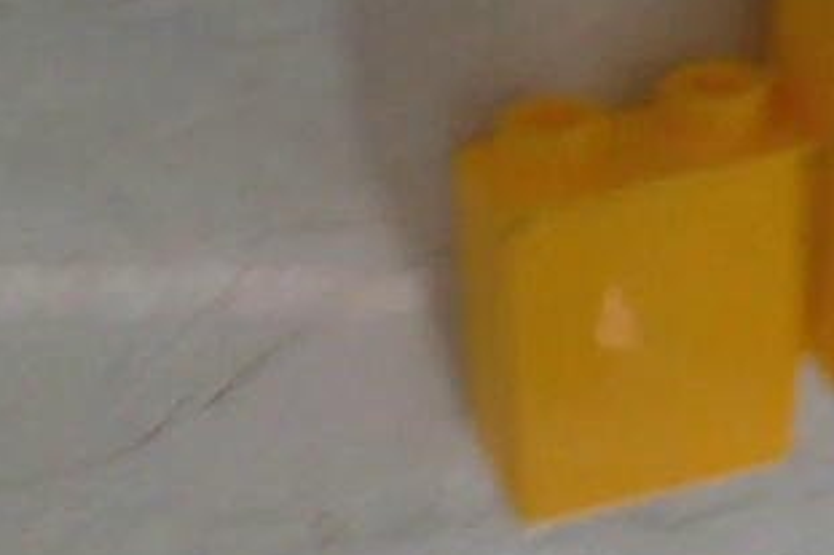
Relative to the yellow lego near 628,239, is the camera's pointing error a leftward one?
yes

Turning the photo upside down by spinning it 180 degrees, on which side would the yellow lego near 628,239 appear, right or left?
left

